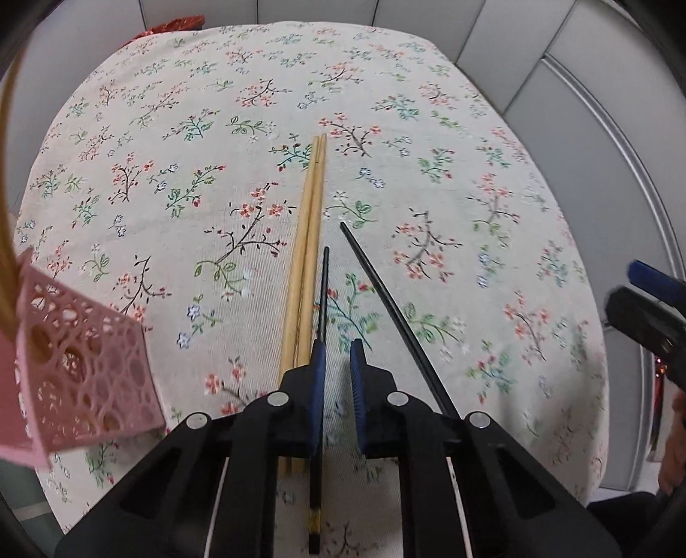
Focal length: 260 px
how far the spot at (343, 79) from the spot at (272, 110)
[centimetres] Answer in JSON.
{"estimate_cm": 9.4}

Tell me the distance from the camera to the spot at (400, 410). [centimetres] Answer in JSON.
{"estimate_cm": 7.3}

At what distance from the camera does the spot at (478, 203) appear (centimetres)? Answer in JSON.
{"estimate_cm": 18.8}

What depth would a depth sensor at the camera report for the spot at (343, 79) (centimetres)? Answer in JSON.
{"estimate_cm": 22.0}

Which one is deeper in the image, the spot at (142, 416) or the spot at (444, 165)? Answer in JSON.
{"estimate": "spot at (444, 165)"}

What depth would a depth sensor at the camera report for the spot at (272, 110) (centimetres)? Answer in JSON.
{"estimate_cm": 19.4}

